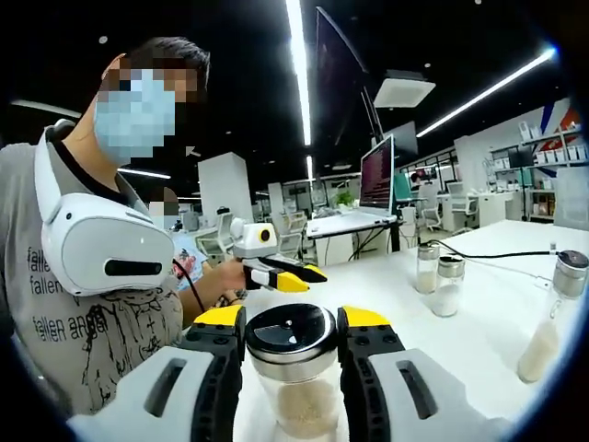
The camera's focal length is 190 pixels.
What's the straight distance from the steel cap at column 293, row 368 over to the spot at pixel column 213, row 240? 2907 millimetres
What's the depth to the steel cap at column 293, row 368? 78 millimetres
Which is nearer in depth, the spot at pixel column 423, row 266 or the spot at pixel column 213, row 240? the spot at pixel column 423, row 266
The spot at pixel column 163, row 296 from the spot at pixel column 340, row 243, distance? 1978 millimetres
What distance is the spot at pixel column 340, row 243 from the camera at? 2050 millimetres
